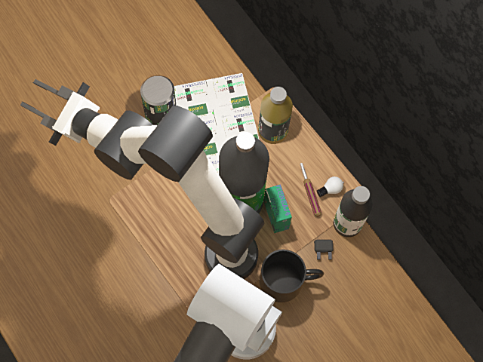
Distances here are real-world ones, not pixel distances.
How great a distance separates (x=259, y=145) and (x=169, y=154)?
25.9 centimetres

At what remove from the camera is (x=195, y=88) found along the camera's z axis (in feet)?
5.844

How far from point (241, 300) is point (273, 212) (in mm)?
503

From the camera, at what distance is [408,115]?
2106 mm

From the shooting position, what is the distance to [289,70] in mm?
2640

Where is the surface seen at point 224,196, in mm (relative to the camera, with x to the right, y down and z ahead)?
(-28, 25, 1397)

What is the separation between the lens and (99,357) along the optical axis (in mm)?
1602

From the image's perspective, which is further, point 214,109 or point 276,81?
point 276,81

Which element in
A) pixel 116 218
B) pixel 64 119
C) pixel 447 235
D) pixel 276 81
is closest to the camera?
pixel 64 119

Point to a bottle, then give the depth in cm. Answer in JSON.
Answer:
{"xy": [244, 169], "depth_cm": 146.0}

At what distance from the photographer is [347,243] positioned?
169.0cm

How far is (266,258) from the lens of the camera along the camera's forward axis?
159.2cm

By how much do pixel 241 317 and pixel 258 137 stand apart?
0.674m

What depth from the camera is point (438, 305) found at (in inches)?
94.38

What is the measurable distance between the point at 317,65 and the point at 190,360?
1434mm

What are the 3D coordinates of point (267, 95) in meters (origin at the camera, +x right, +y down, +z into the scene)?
(0.050, -0.164, 1.651)

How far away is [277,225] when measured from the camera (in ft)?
5.387

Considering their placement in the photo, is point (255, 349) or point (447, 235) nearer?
point (255, 349)
